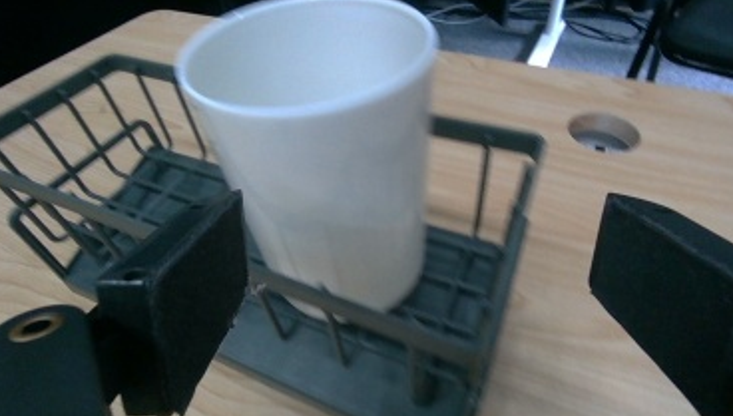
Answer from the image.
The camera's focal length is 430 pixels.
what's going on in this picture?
a white cup sits in a dark wire basket on a wooden table, with black gripper fingers on either side.
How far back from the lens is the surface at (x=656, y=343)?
Around 7.6 centimetres.
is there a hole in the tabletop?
yes, a round one
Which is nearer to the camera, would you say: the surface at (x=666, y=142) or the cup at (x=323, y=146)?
The cup at (x=323, y=146).
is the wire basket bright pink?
no, it's a dark grey-green
